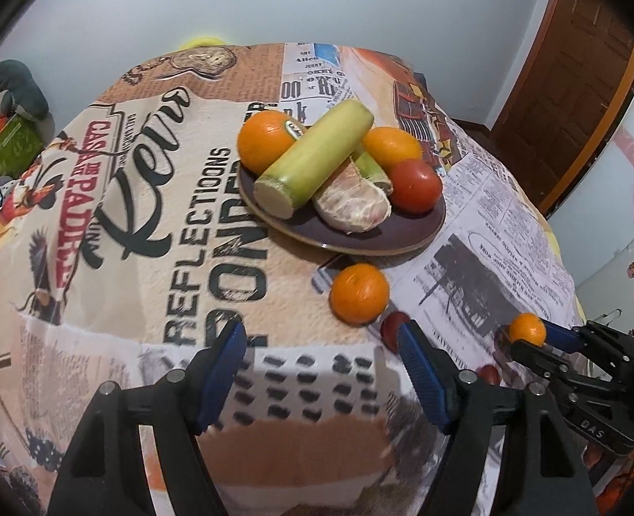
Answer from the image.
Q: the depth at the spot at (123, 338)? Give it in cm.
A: 13.5
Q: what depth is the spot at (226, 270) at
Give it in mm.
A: 175
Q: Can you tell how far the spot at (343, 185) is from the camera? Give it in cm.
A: 19.0
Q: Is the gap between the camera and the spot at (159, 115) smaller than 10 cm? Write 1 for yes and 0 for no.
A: 0
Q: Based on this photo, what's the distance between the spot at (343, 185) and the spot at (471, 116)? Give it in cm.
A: 214.7
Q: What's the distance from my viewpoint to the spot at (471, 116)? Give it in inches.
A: 62.4
